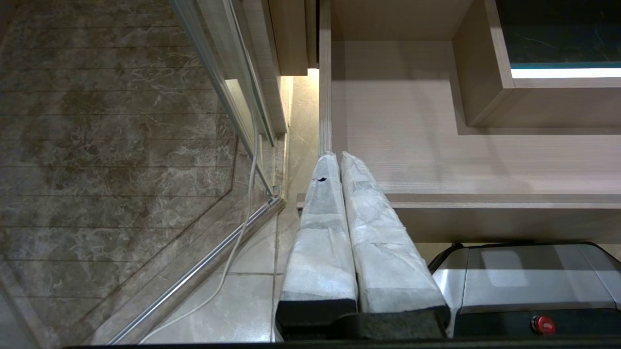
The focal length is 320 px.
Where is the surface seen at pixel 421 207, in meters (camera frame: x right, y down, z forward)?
(0.134, 0.029, 0.372)

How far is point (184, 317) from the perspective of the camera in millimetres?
700

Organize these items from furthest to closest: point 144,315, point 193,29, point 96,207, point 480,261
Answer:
point 96,207 → point 144,315 → point 480,261 → point 193,29

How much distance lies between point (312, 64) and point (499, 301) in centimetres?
53.8

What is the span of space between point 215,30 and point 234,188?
50.1 cm

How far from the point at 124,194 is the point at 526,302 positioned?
85.1 cm

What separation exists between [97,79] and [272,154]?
57.2 centimetres

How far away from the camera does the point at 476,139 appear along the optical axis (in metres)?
0.559

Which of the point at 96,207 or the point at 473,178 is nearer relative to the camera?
the point at 473,178

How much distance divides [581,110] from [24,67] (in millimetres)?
1358

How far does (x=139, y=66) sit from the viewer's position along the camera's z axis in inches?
36.06

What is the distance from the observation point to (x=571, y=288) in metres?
0.491

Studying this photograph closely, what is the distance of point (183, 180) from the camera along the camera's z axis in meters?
0.791

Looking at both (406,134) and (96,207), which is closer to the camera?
(406,134)

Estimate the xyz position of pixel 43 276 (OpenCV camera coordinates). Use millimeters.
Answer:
(-592, 210, 717)

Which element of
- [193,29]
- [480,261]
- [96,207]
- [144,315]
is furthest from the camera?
[96,207]

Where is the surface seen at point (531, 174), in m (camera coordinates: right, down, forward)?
(0.384, -0.015, 0.539)

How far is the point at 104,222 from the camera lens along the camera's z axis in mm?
751

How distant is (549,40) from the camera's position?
2.234 feet

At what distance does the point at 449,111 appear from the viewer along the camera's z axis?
0.577m

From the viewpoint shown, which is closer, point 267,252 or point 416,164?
point 416,164

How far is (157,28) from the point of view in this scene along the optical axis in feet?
3.139

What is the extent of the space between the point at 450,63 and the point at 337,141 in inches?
10.94
